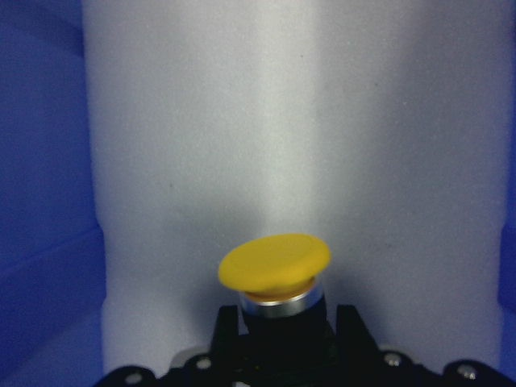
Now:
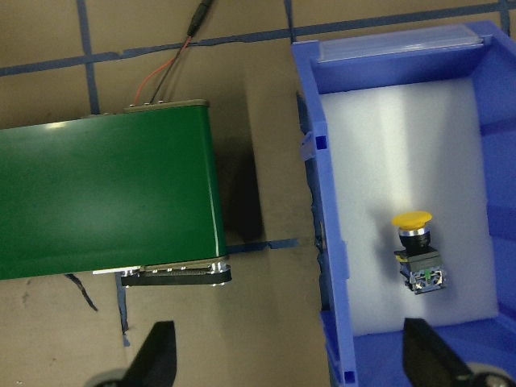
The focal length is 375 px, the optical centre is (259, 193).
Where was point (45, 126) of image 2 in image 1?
out of view
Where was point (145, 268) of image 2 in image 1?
out of view
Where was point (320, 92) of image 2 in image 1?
out of view
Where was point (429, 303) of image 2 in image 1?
out of view
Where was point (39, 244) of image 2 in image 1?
out of view
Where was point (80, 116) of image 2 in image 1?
out of view
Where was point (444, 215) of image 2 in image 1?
[390, 241]
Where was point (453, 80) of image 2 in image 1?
out of view
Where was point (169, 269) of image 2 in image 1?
out of view
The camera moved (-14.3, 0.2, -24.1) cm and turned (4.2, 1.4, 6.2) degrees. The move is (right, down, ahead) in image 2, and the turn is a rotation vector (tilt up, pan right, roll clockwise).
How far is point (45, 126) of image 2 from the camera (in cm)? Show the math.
Same point in image 1: out of view, so can't triangulate
Depth ≈ 36.8 cm
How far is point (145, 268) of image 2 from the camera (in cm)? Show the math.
Same point in image 1: out of view, so can't triangulate
Depth ≈ 37.1 cm
